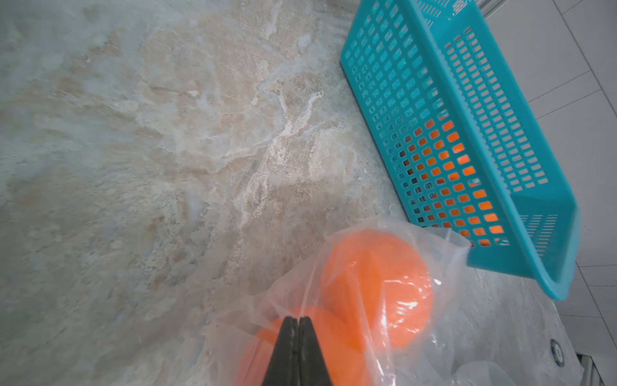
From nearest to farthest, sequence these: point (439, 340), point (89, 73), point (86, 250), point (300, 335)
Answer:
point (300, 335), point (86, 250), point (89, 73), point (439, 340)

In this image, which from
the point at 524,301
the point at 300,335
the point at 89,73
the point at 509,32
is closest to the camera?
the point at 300,335

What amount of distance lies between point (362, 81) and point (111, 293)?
295mm

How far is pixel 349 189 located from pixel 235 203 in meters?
0.12

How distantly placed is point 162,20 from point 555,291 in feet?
1.22

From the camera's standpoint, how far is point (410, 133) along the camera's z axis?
8.95 inches

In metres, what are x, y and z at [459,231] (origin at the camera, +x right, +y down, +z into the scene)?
(0.159, 0.030, 0.217)

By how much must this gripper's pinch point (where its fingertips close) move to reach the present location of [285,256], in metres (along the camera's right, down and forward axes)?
(-0.014, -0.006, 0.083)

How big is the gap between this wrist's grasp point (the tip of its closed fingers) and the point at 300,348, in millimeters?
22

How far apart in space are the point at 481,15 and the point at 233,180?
1.420ft

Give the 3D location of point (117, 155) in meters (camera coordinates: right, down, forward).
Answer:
(-0.120, -0.027, 0.140)

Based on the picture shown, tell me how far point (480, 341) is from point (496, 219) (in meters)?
0.19

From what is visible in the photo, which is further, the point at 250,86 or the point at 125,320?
the point at 250,86

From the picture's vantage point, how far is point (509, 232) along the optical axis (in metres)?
0.18

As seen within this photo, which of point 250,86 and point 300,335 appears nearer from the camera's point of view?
point 300,335

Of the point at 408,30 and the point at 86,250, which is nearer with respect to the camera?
the point at 86,250

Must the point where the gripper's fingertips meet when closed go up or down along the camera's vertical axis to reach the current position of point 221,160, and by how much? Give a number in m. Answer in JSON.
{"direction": "up", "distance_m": 0.080}

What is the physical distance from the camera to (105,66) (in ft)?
0.50

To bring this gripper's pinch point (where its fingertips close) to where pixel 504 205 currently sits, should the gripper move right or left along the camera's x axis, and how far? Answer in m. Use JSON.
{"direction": "right", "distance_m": 0.162}

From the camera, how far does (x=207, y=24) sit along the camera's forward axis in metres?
0.20

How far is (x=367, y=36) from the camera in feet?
0.78

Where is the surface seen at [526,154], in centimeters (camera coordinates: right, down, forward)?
(33.3, -6.2, 31.8)

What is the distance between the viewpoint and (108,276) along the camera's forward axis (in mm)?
123

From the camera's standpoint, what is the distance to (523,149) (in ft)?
1.04

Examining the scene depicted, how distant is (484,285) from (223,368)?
14.73 inches

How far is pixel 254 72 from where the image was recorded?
216 mm

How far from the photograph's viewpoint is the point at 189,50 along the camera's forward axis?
0.19 m
